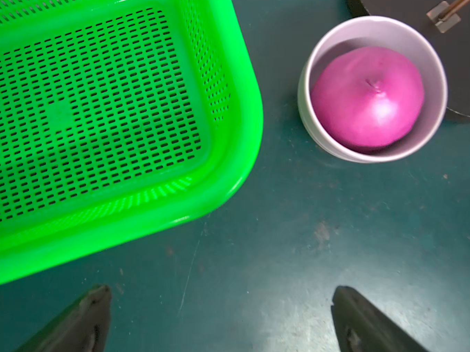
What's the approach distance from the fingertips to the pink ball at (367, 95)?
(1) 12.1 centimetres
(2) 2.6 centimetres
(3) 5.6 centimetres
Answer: 1
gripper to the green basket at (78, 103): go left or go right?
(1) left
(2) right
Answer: 1
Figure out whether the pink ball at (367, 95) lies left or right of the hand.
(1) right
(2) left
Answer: 1
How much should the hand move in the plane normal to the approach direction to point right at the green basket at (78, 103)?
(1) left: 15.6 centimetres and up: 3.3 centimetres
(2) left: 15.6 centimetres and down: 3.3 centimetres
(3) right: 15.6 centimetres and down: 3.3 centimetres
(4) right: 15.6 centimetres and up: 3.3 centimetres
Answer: 1
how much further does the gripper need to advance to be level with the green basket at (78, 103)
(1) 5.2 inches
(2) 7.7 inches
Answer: 2
